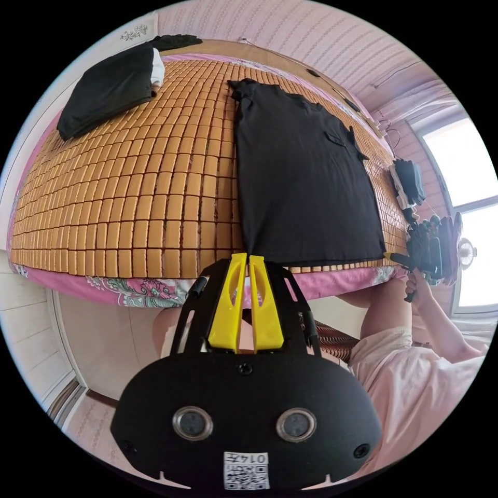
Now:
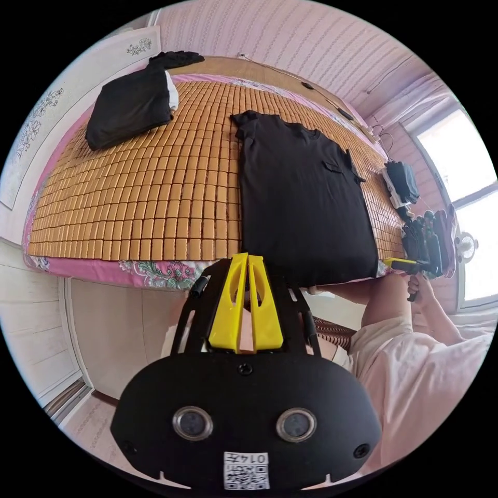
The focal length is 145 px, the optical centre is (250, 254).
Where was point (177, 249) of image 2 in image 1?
[149, 263]
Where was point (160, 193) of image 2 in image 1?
[129, 186]
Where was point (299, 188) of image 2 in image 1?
[307, 180]
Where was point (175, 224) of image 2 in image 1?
[146, 229]
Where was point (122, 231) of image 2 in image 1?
[86, 238]
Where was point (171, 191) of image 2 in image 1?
[143, 183]
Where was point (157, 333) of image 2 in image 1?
[147, 334]
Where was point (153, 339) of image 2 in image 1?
[143, 340]
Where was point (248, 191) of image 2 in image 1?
[245, 182]
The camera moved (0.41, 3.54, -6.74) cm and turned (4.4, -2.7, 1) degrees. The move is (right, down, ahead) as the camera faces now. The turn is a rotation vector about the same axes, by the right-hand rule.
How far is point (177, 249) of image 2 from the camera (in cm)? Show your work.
In image 1: (149, 263)
Lens distortion: too large to triangulate
Depth ~ 23.4 cm
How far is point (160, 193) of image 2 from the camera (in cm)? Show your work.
In image 1: (129, 186)
Lens distortion: too large to triangulate
Depth ~ 24.0 cm
